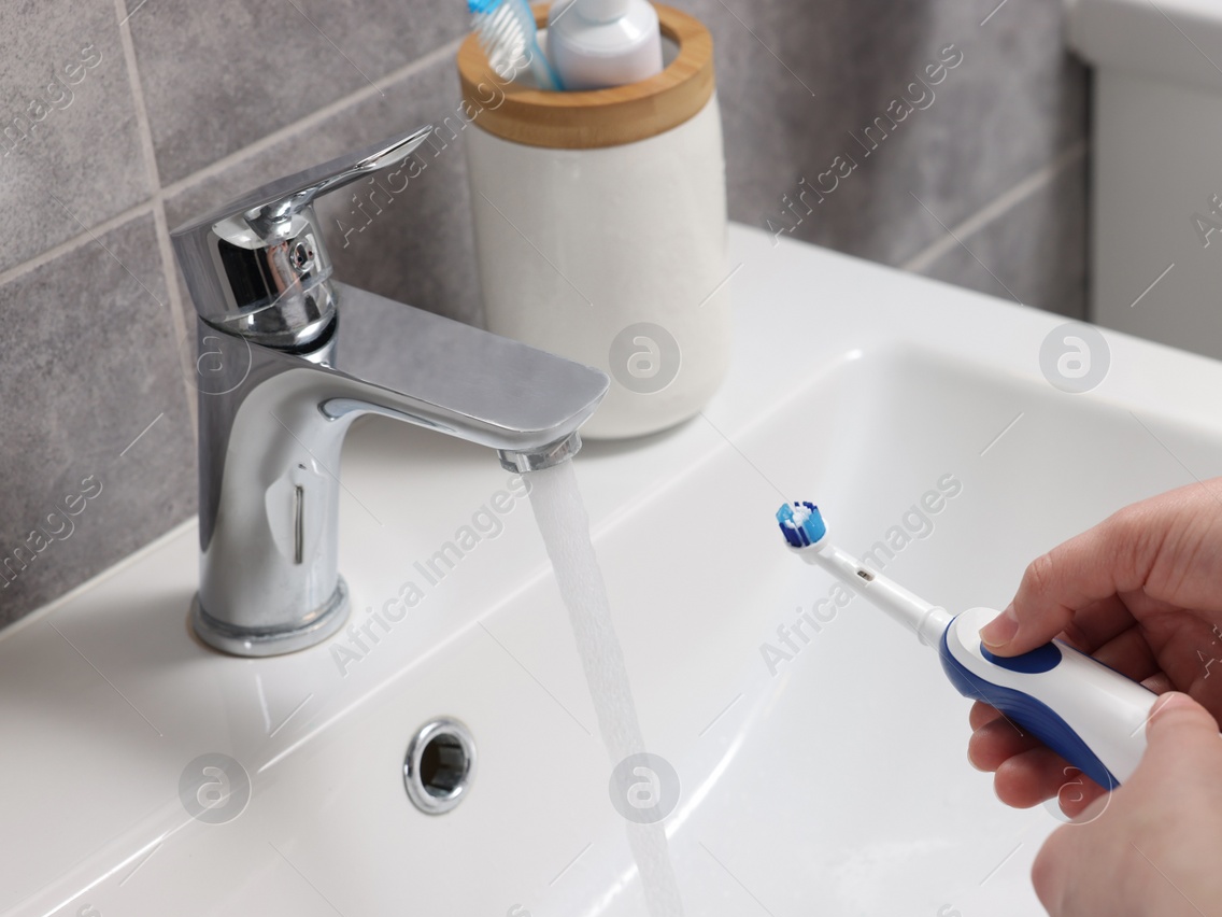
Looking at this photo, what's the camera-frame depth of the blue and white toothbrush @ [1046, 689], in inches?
29.5 in

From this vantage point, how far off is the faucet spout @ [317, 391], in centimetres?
74.5 cm

